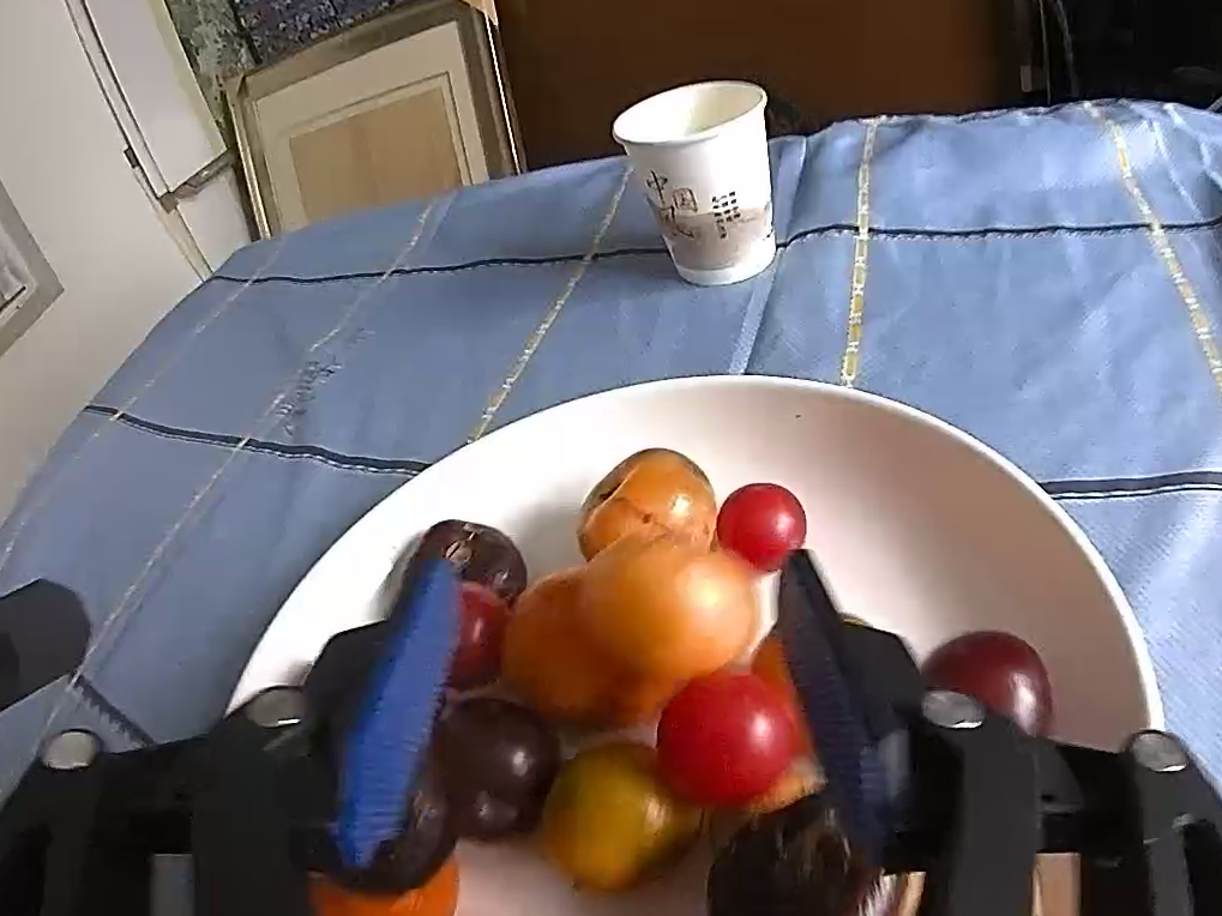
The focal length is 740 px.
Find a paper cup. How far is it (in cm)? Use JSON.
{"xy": [697, 144], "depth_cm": 30.6}
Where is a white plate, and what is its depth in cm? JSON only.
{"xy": [929, 538], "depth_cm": 20.0}
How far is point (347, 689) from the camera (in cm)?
8.2
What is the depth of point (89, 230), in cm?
113.0
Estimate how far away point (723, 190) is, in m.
0.32
